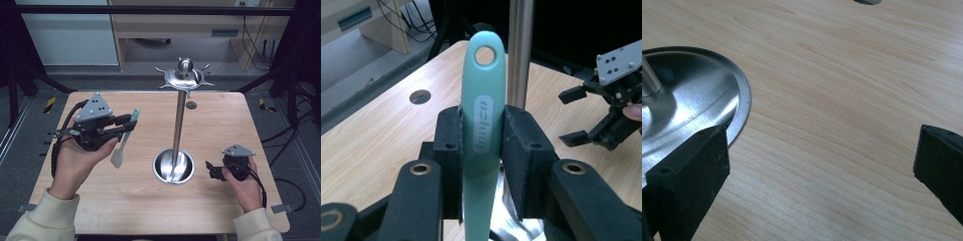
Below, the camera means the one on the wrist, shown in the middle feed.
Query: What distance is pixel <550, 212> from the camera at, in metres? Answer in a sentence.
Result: Pixel <550, 212> lies at roughly 0.077 metres from the camera.
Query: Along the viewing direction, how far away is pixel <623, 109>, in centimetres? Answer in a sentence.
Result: The estimated depth of pixel <623, 109> from the camera is 36.4 centimetres.
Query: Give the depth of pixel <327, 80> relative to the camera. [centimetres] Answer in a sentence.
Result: Pixel <327, 80> appears at a camera distance of 159.1 centimetres.
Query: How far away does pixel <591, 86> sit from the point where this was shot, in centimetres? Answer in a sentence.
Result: The camera sees pixel <591, 86> at a depth of 42.2 centimetres.
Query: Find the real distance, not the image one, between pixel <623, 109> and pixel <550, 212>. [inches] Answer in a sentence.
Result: Pixel <623, 109> and pixel <550, 212> are 13.2 inches apart.
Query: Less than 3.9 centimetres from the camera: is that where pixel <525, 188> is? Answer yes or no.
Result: no
